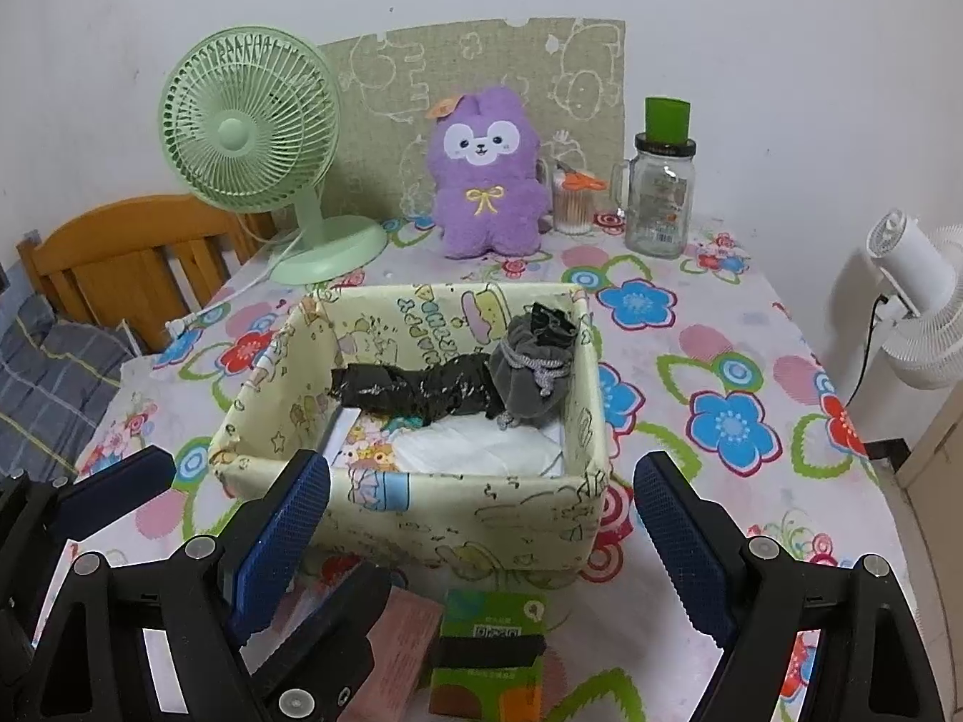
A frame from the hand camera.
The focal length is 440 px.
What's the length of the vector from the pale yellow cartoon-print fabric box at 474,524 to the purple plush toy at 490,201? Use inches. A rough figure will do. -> I get 15 in.
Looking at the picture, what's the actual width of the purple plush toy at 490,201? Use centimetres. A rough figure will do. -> Close to 12 cm.
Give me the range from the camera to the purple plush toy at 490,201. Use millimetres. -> I'd estimate 485 mm.
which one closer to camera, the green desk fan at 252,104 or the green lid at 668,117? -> I'd say the green desk fan.
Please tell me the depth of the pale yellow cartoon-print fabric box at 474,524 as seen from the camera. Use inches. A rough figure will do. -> Estimated at 7 in.
